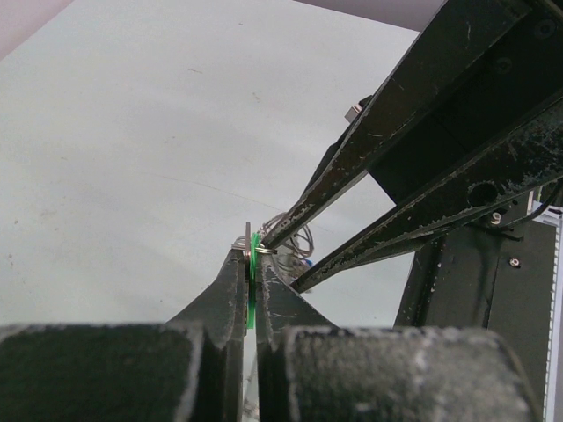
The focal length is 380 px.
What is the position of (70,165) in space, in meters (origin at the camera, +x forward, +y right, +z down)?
(0.491, -0.284, -0.061)

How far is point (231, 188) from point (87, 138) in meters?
0.226

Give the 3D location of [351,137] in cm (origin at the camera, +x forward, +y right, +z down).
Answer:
(14.6, 2.6, -2.8)

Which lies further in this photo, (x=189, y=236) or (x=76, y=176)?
(x=76, y=176)

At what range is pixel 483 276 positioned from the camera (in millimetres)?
431

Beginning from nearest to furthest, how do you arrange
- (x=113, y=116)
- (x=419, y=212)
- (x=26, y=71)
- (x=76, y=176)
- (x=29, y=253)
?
(x=419, y=212)
(x=29, y=253)
(x=76, y=176)
(x=113, y=116)
(x=26, y=71)

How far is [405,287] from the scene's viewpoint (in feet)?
1.403

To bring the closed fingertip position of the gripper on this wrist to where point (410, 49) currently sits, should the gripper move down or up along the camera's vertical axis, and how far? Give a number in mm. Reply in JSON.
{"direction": "up", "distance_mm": 75}

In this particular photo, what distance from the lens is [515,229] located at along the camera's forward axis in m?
0.457

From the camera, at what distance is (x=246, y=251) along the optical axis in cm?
13.7

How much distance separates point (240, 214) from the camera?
46.3cm

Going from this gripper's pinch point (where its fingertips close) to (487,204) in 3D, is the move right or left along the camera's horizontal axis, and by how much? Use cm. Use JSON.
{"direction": "right", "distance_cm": 8.1}

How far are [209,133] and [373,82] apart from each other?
26.7cm

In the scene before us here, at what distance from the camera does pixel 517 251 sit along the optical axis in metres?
0.447

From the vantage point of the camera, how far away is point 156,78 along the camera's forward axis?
583 mm

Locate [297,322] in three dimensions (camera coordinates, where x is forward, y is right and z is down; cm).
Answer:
(8.0, 0.3, 2.3)

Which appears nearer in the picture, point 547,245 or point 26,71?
point 547,245

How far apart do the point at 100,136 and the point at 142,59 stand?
0.562 feet

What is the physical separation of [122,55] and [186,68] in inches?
4.47

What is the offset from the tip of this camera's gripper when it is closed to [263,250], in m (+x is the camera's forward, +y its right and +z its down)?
(-0.005, 0.004, -0.004)

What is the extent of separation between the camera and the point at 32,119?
1.742 ft

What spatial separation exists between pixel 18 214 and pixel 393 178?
18.83 inches

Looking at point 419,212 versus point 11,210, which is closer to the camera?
point 419,212

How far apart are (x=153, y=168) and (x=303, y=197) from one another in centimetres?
38.9

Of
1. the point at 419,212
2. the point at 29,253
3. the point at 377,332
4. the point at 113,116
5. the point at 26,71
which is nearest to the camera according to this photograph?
the point at 377,332

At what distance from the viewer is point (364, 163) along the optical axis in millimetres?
145

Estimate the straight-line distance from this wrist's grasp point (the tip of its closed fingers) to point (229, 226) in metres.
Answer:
0.310
